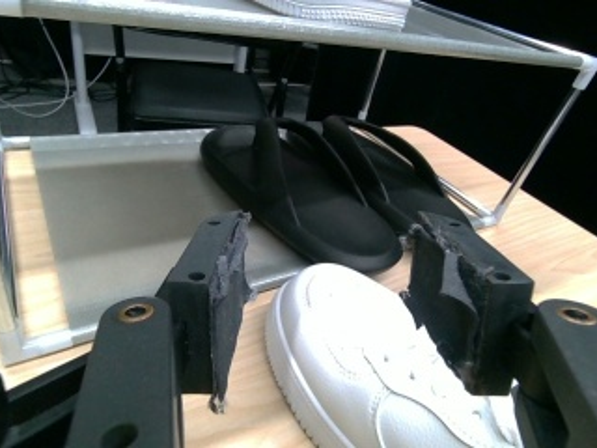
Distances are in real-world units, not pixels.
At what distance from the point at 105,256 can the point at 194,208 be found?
9.6 cm

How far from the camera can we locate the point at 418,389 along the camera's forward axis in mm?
200

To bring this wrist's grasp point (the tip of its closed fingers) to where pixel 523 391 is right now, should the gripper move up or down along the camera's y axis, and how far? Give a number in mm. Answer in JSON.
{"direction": "down", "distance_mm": 22}

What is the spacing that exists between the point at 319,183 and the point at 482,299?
32.5cm

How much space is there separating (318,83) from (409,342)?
146.7 cm

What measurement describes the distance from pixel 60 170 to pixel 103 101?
1.75 meters

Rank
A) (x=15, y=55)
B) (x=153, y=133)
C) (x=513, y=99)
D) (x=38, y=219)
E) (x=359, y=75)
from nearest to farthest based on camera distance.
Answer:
(x=38, y=219) → (x=153, y=133) → (x=513, y=99) → (x=359, y=75) → (x=15, y=55)

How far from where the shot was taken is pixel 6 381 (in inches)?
8.59

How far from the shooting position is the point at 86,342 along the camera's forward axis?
9.69 inches

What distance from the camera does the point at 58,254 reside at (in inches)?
11.56

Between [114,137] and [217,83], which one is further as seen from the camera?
[217,83]

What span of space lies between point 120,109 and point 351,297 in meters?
1.02

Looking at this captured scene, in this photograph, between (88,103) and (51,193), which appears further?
(88,103)

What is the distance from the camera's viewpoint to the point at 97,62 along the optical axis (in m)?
1.91

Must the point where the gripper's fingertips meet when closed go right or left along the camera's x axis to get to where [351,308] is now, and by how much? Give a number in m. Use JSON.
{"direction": "right", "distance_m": 0.023}

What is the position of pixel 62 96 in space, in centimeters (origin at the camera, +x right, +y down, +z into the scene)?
(-109.7, -59.4, 186.0)

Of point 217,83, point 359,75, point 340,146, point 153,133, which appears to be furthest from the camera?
point 359,75

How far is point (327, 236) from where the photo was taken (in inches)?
12.87

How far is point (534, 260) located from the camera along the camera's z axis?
43.6 centimetres

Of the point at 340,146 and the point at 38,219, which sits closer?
the point at 38,219

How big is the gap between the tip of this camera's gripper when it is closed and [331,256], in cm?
20.3

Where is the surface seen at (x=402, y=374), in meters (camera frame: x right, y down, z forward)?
(0.053, 0.077, 0.207)

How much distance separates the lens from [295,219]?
33.3 centimetres

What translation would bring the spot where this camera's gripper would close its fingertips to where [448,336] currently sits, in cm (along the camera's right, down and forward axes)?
(2.4, 1.7, -2.6)

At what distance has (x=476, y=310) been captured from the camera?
77mm

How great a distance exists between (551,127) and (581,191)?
2.206 feet

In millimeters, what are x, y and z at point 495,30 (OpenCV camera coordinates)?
(208, -204, 427)
